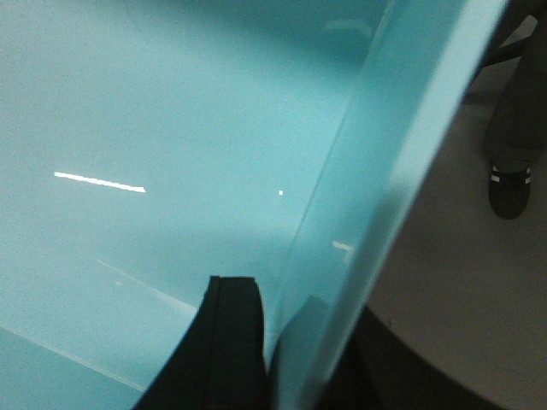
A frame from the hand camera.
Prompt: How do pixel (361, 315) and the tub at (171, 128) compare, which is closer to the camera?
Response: pixel (361, 315)

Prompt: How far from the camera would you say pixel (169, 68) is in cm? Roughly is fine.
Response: around 19 centimetres

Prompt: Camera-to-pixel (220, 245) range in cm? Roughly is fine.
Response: around 20 centimetres

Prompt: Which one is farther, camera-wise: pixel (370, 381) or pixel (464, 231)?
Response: pixel (464, 231)

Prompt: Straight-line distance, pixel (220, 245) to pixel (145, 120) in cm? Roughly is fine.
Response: around 7 centimetres

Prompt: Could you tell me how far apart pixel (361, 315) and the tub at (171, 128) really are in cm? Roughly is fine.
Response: around 13 centimetres

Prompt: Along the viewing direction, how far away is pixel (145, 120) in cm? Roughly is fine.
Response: around 19 centimetres

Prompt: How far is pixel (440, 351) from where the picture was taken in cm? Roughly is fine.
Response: around 106 centimetres

